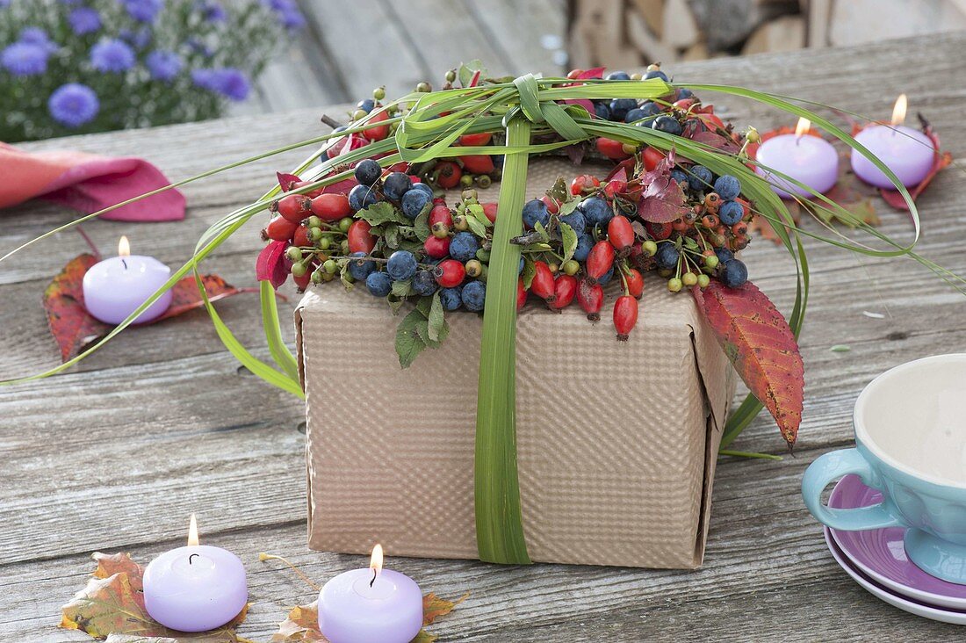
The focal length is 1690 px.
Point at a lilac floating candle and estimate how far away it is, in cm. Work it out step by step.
Pixel: (195, 586)
Edge pixels: (144, 594), (244, 579)
Size in pixels = √((244 − 144)² + (594 − 579)²) = 101 px
Actual size ≈ 4.1 cm
Depth = focal length × actual size ÷ size in pixels = 1690 × 4.1 ÷ 101 = 68.6 cm
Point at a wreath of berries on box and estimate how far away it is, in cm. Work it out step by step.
Pixel: (558, 224)
Edge pixels: (263, 236), (746, 205)
Size in pixels = √((746 − 263)² + (236 − 205)²) = 484 px
Actual size ≈ 19.7 cm
Depth = focal length × actual size ÷ size in pixels = 1690 × 19.7 ÷ 484 = 68.8 cm
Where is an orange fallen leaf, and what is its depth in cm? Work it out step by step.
Pixel: (90, 328)
Edge pixels: (47, 313), (256, 289)
Size in pixels = √((256 − 47)² + (313 − 289)²) = 210 px
Actual size ≈ 11.2 cm
Depth = focal length × actual size ÷ size in pixels = 1690 × 11.2 ÷ 210 = 90.1 cm
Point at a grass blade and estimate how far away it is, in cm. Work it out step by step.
Pixel: (501, 374)
Edge pixels: (493, 559), (513, 119)
Size in pixels = √((513 − 493)² + (559 − 119)²) = 440 px
Actual size ≈ 17.6 cm
Depth = focal length × actual size ÷ size in pixels = 1690 × 17.6 ÷ 440 = 67.6 cm
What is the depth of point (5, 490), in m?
0.767
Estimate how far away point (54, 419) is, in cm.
81.4
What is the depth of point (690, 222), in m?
0.682
